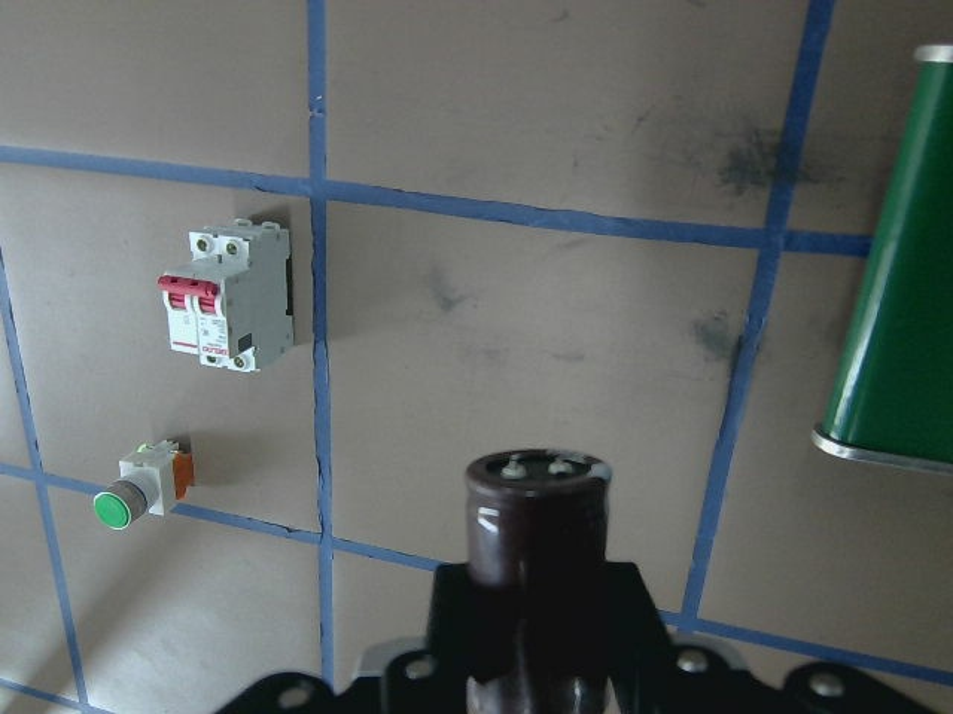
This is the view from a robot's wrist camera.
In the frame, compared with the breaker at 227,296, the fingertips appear lower.
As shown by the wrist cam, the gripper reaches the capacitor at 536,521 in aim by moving up.
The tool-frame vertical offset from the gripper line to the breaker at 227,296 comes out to 0.069 metres up.
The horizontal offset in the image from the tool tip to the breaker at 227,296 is 0.141 metres to the left.
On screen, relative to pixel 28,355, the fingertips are lower.
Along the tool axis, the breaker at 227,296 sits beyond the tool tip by 0.197 metres.
